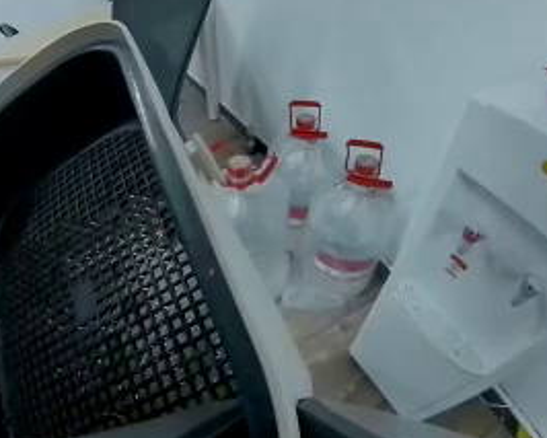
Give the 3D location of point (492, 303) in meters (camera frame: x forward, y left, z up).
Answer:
(0.426, -0.355, -0.131)

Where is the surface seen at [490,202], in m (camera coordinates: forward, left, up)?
(0.368, -0.292, 0.027)

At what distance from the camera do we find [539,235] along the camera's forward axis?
315 mm

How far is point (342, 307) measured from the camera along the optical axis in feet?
3.413

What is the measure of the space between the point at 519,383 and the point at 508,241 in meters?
0.635

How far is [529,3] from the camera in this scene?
0.402 m

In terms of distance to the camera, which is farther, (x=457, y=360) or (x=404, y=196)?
(x=404, y=196)

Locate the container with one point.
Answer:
[87, 278]

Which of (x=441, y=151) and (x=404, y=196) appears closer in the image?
(x=441, y=151)

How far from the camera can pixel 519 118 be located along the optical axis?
0.971 feet

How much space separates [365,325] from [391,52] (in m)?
0.724

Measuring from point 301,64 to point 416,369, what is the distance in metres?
1.046

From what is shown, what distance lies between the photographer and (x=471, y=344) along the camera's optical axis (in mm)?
480

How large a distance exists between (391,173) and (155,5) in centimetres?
84.3

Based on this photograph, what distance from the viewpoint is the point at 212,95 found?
1.865 metres

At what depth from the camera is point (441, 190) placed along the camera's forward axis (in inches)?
17.21

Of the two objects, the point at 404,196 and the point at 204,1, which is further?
the point at 404,196

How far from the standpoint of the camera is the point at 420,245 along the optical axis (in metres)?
0.527
